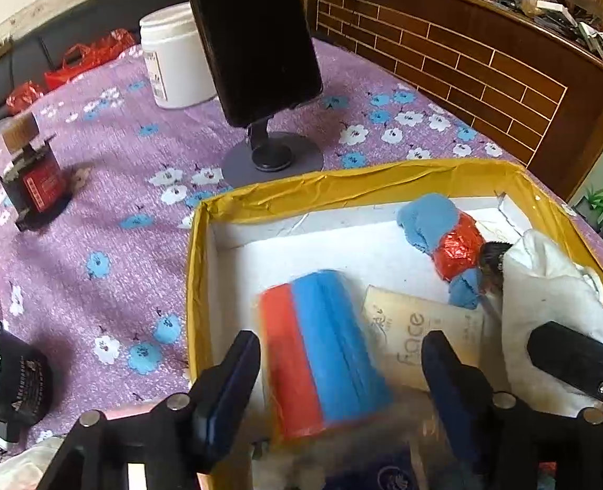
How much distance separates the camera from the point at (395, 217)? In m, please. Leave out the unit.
0.210
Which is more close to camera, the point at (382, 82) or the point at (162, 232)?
point at (162, 232)
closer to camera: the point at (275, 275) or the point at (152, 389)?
point at (152, 389)
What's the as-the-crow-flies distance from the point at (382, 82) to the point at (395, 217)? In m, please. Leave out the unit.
0.187
